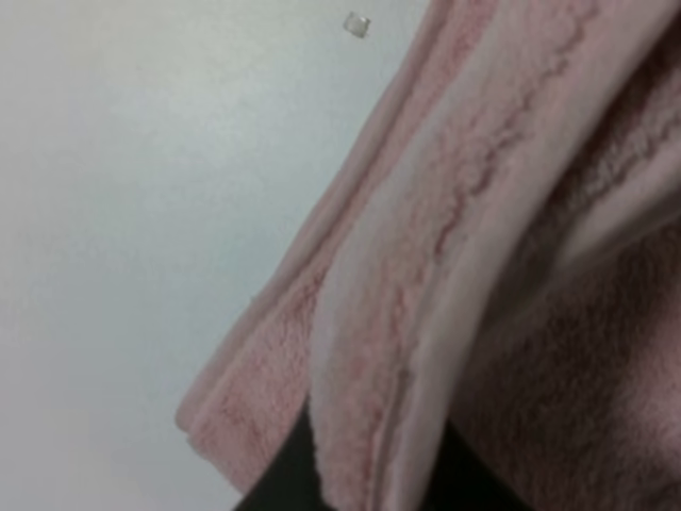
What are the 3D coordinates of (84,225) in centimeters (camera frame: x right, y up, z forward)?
(-8.3, 1.1, 21.3)

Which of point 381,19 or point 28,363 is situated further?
point 28,363

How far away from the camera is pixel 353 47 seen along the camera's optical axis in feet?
0.602

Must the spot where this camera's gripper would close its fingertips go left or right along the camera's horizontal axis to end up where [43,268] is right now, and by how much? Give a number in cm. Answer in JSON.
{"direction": "left", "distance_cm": 10.4}

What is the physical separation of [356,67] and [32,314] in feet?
0.450

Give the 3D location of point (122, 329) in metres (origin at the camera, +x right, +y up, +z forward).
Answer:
(-0.071, -0.023, 0.213)

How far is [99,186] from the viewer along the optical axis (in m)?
0.210

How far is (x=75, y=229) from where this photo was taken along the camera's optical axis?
21.4 centimetres

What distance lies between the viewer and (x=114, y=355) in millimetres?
215

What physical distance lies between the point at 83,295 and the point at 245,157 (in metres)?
0.074

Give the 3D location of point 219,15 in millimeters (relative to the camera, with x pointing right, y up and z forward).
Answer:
(-35, 73, 194)

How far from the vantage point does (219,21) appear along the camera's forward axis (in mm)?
194

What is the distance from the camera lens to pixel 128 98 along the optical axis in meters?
0.204

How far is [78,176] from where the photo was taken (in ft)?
0.695

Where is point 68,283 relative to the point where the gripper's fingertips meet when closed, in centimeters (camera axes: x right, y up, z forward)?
(-9.5, 2.2, 9.7)

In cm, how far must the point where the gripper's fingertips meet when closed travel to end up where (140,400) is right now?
11.8

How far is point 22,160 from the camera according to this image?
0.217 m

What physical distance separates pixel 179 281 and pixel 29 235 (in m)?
0.057

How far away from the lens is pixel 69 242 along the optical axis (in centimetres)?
21.5

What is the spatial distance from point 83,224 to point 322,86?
0.302 ft

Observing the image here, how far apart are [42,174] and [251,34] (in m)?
0.085
